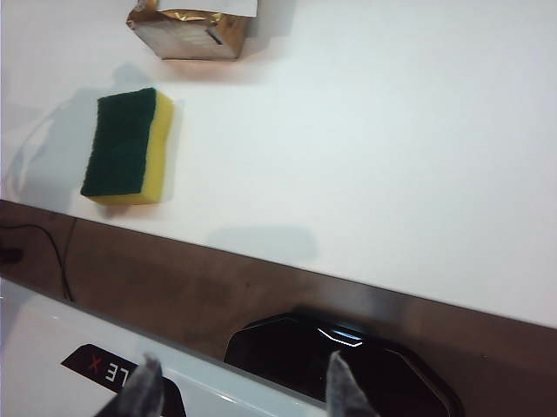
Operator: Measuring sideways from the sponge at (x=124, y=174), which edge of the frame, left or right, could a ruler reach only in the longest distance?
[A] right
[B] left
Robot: [A]
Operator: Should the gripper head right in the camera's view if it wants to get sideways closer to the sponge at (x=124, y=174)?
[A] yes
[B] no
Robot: [B]
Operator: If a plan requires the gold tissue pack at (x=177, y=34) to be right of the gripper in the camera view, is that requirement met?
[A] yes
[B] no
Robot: [B]
